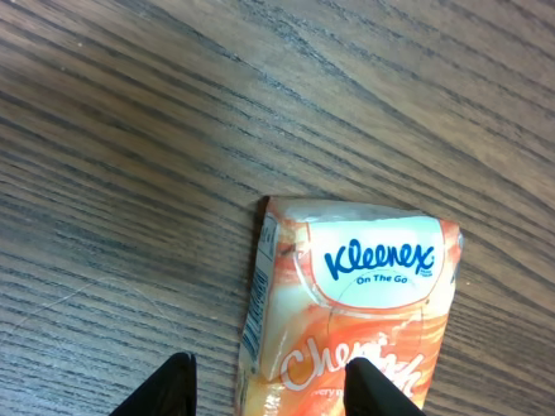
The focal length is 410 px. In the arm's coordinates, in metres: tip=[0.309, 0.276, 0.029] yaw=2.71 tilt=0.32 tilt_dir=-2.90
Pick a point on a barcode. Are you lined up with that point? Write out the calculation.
Barcode: pixel (250, 339)
Going straight down, the gripper lands at: (255, 332)
Gap right in the image ≈ -0.001 m
Gap up in the image ≈ -0.004 m
Image right, in the arm's axes = (cos(yaw), sin(yaw)) = (cos(2.71), sin(2.71)) = (-0.908, 0.418)
Image up, in the arm's axes = (-sin(yaw), cos(yaw)) = (-0.418, -0.908)
Move = gap right · image right + gap up · image up = -0.001 · (-0.908, 0.418) + (-0.004) · (-0.418, -0.908) = (0.003, 0.003) m
New position = tip + move = (0.309, 0.276) + (0.003, 0.003) = (0.312, 0.279) m
Distance to move = √(0.003² + 0.003²) = 0.004 m
Lined up (within 0.02 m)? 0.004 < 0.02, so yes
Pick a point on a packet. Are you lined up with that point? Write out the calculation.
Packet: pixel (352, 292)
Going straight down, the gripper lands at: (255, 332)
Gap right in the image ≈ 0.025 m
Gap up in the image ≈ 0.014 m
Image right, in the arm's axes = (cos(yaw), sin(yaw)) = (cos(2.71), sin(2.71)) = (-0.908, 0.418)
Image up, in the arm's axes = (-sin(yaw), cos(yaw)) = (-0.418, -0.908)
Move = gap right · image right + gap up · image up = 0.025 · (-0.908, 0.418) + 0.014 · (-0.418, -0.908) = (-0.029, -0.002) m
New position = tip + move = (0.309, 0.276) + (-0.029, -0.002) = (0.280, 0.274) m
Distance to move = √((-0.029)² + (-0.002)²) = 0.029 m
Lined up (within 0.02 m)? 0.029 ≥ 0.02, so no
